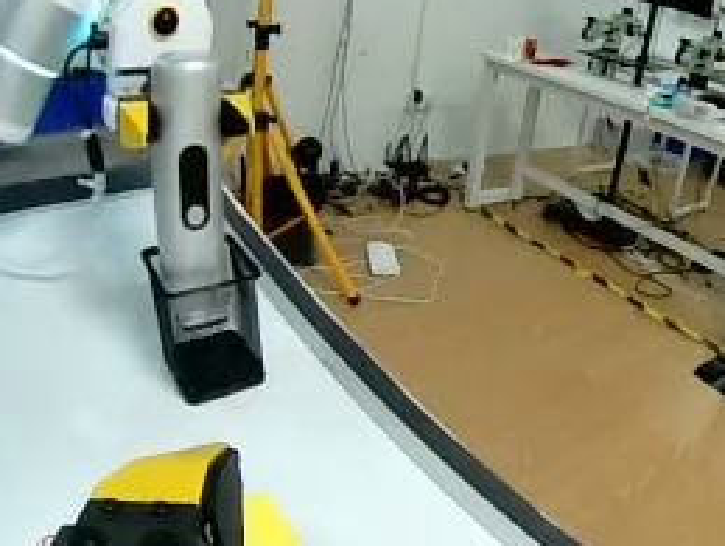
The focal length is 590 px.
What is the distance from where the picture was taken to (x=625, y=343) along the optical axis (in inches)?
72.18

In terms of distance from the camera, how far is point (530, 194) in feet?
9.756

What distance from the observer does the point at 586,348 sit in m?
1.815

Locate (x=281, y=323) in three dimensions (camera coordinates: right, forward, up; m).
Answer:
(-0.076, 0.540, -0.046)

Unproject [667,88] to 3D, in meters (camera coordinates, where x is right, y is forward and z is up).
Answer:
(1.113, 1.904, 0.693)

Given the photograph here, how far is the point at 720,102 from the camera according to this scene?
5.784 feet

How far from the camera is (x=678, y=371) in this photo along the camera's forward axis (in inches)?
66.09

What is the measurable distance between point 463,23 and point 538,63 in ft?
2.528

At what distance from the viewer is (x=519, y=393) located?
5.350 ft

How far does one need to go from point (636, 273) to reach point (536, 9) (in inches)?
70.07

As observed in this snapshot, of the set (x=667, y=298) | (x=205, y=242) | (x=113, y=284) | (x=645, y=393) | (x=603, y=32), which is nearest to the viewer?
(x=205, y=242)

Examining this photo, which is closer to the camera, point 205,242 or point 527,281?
point 205,242

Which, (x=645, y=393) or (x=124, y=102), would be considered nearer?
(x=124, y=102)

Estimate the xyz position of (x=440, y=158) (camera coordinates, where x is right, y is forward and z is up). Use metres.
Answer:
(0.432, 3.252, 0.641)

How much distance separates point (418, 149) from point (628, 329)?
64.02 inches

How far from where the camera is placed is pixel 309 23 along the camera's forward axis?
255.4 centimetres

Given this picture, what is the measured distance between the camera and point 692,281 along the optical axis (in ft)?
7.215

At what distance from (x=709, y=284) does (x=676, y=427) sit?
3.333 ft

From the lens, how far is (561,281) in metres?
2.201

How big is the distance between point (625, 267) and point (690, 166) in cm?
150.6

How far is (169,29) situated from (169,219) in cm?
15.2

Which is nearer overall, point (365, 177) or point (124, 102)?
point (124, 102)

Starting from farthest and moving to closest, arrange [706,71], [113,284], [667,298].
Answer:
[706,71] > [667,298] > [113,284]
